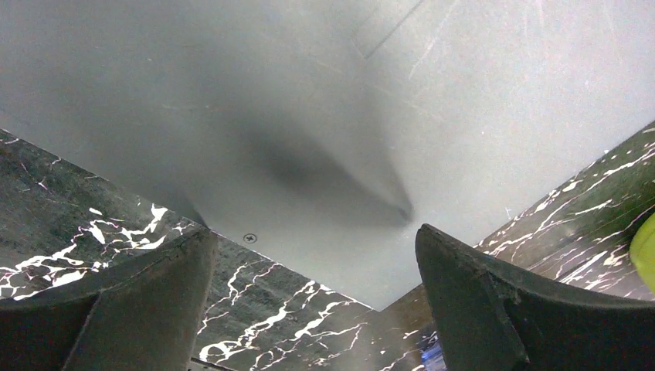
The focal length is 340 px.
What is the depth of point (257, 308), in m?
0.247
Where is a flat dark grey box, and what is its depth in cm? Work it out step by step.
Pixel: (313, 232)
Edges: (56, 154), (602, 154)
Apparent size = 602 - 56 = 546 px
Actual size ≈ 30.9 cm
Depth = focal length · actual size / apparent size = 340 · 30.9 / 546 = 19.2 cm
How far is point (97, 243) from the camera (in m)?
0.185
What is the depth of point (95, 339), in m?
0.068
